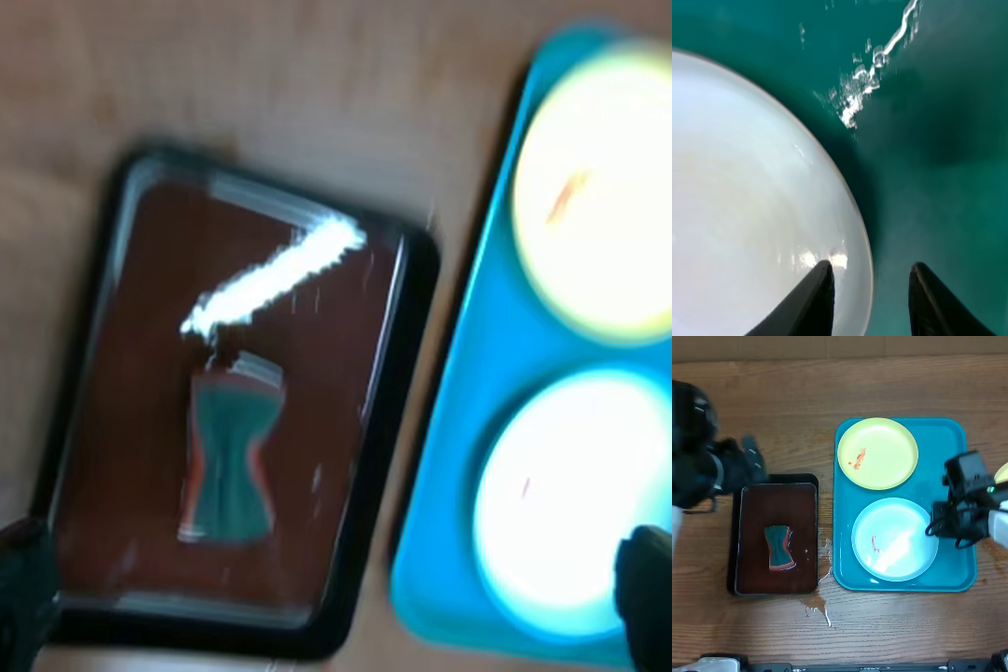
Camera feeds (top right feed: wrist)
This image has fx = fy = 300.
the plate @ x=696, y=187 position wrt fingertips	Left by 0.08 metres; up by 0.00 metres; forward by 0.06 metres
